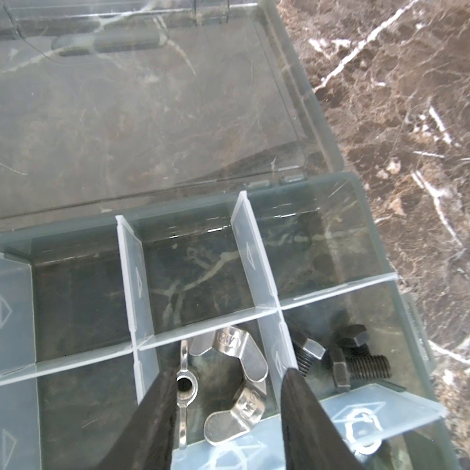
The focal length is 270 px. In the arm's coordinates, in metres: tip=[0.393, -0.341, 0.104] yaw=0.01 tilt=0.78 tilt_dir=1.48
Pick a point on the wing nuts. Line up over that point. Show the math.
Wing nuts: at (255, 362)
Spot straight below the gripper: (213, 357)
Error right in the picture ≈ 0.026 m
Error up in the picture ≈ -0.001 m
Picture right, in the arm's axes = (cos(yaw), sin(yaw)) = (cos(0.01), sin(0.01)) = (1.000, 0.010)
Picture up, in the arm's axes = (-sin(yaw), cos(yaw)) = (-0.010, 1.000)
Move = error right × picture right + error up × picture up = 0.026 × (1.000, 0.010) + (-0.001) × (-0.010, 1.000) = (0.026, -0.001) m
Goal = tip + move = (0.393, -0.341) + (0.026, -0.001) = (0.419, -0.342) m
Distance to move = √(0.026² + (-0.001)²) = 0.026 m
Lined up before the move (within 0.02 m)? 0.026 ≥ 0.02, so no
